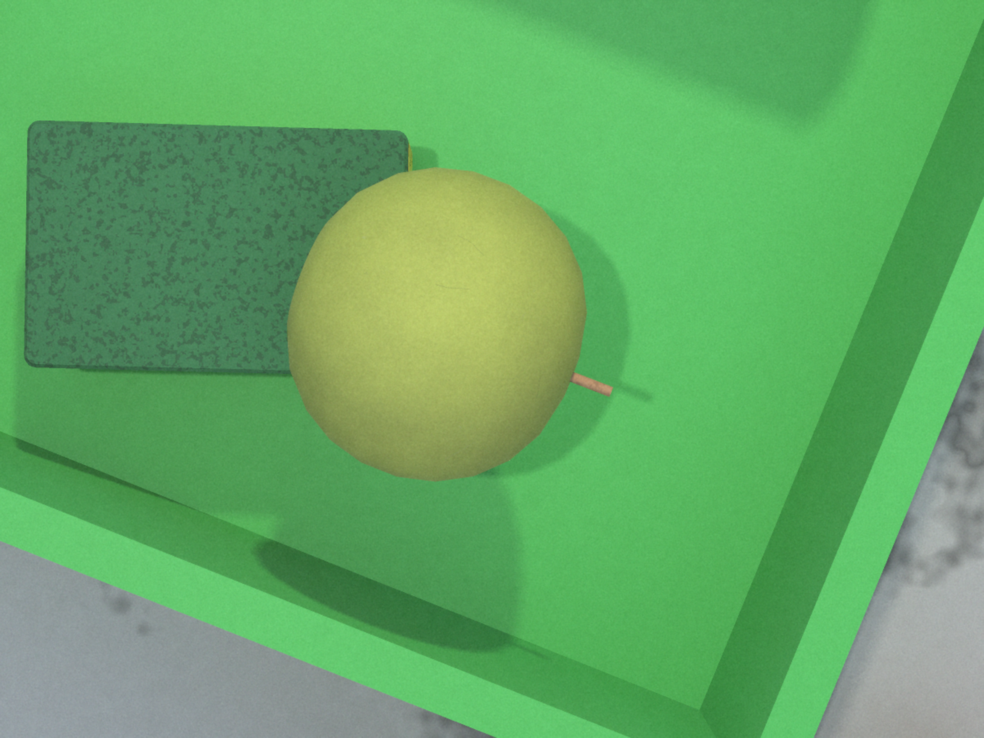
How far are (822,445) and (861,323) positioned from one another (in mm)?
39

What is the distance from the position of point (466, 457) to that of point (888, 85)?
184 millimetres

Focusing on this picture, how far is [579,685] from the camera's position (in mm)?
438

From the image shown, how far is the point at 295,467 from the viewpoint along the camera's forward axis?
467 millimetres

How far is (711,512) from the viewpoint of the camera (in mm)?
470

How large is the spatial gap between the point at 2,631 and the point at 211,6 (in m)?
0.19

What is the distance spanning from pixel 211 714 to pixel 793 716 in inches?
6.81

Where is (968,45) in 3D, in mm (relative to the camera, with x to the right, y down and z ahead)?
(137, -93, 466)

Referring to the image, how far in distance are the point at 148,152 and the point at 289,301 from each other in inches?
2.10

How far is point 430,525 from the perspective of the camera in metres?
0.47

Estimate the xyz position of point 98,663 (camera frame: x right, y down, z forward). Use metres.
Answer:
(-0.114, 0.086, 0.471)

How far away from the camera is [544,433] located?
0.47 meters

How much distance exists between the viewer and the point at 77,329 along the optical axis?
0.43 metres

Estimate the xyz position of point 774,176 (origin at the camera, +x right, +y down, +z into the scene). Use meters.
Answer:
(0.081, -0.055, 0.467)

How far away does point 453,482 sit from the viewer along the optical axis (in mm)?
468

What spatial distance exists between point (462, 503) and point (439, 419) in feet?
0.36

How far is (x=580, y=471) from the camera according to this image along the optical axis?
46.9 centimetres

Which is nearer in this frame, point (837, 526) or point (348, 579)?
point (837, 526)

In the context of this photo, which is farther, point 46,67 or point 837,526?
point 46,67

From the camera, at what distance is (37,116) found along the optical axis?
1.516 ft

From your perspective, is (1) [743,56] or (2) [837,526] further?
(1) [743,56]
